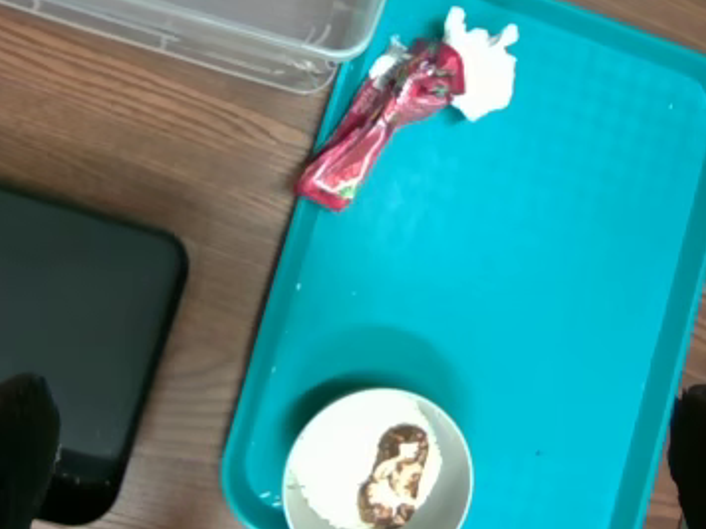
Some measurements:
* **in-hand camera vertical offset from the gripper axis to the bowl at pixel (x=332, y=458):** Down 11.0 in
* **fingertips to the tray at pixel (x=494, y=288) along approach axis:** 12.4 in
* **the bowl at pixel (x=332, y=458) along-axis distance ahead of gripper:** 9.1 in
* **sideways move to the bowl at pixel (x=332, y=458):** Left 0.9 in
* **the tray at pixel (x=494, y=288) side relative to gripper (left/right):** Right
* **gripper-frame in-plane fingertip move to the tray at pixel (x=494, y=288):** Right 3.7 in, down 7.9 in
